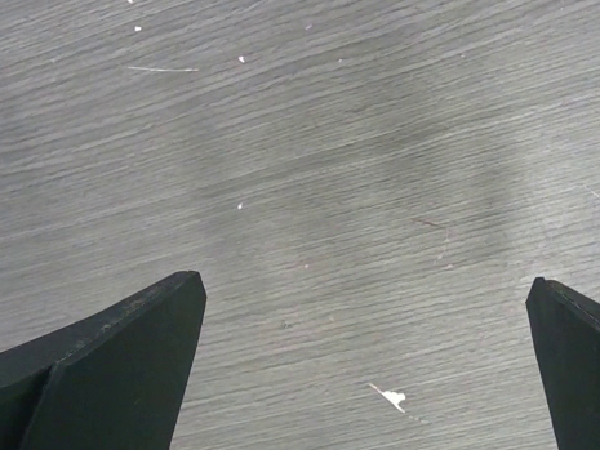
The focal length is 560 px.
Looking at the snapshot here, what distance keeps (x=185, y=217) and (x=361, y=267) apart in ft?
0.32

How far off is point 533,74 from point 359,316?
0.478 ft

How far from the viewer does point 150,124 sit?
11.68 inches

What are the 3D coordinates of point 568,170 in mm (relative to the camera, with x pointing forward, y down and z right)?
(249, -26, 127)

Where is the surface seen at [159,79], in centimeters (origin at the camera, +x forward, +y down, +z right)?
(29.2, -7.4, -7.0)

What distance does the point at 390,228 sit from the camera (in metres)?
0.28

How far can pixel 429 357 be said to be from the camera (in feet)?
0.92

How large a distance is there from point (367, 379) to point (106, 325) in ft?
0.68

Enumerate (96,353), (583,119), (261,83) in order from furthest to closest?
(261,83) > (583,119) > (96,353)

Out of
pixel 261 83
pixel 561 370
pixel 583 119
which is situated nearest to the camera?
pixel 561 370

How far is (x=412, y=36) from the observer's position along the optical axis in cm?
25.8

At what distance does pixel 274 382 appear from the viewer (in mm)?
303

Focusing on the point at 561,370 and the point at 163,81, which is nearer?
the point at 561,370

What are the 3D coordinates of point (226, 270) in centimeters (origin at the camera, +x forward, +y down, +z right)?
(29.9, 2.4, -3.7)

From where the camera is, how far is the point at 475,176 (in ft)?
0.85

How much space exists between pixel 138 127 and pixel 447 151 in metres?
0.16

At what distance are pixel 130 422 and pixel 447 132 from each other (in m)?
0.20

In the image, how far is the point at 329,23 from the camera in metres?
0.27

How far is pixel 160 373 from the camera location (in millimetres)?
124

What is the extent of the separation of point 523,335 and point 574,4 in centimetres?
15.9

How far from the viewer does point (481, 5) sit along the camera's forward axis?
24.8cm

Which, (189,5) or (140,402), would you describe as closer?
(140,402)

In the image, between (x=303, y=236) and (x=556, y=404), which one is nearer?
(x=556, y=404)
